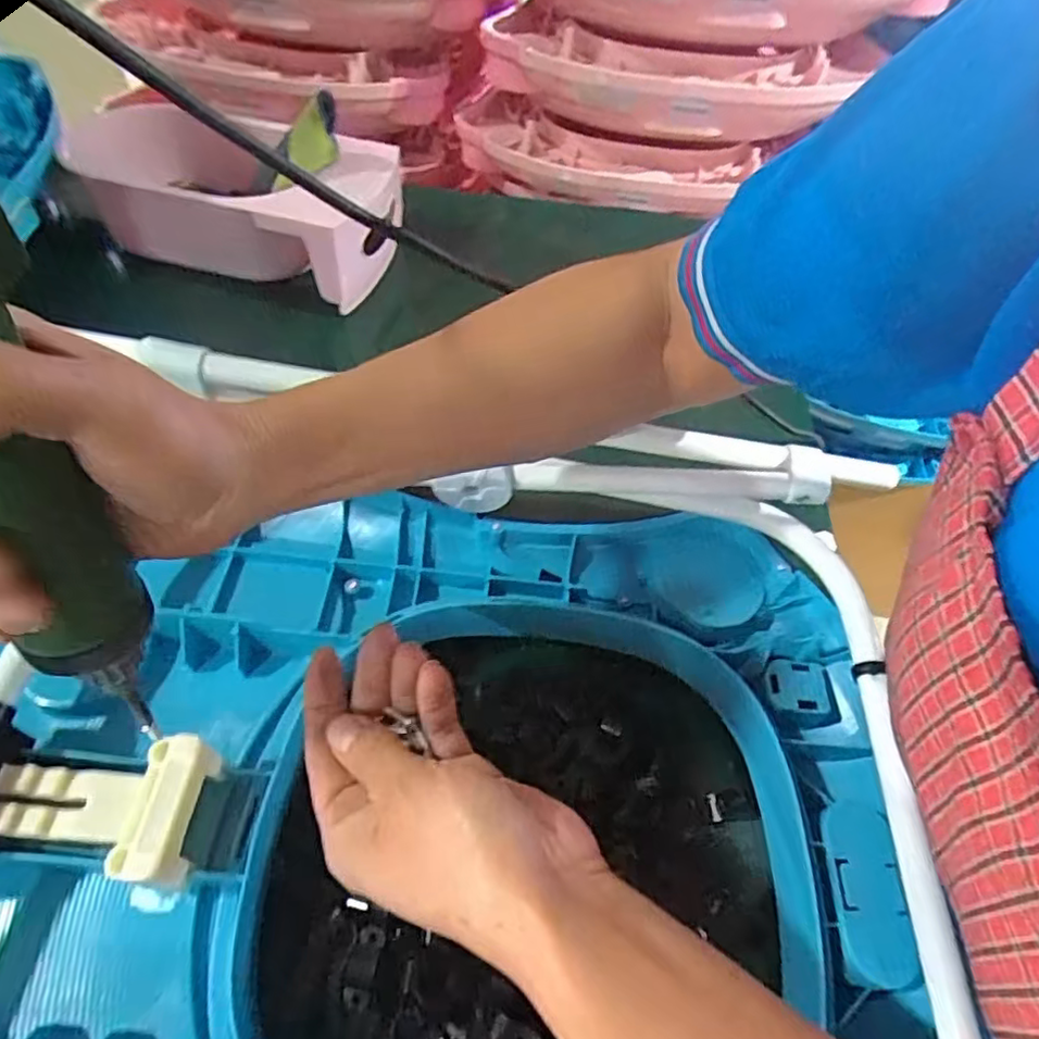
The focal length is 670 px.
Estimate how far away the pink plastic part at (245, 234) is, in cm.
64.1
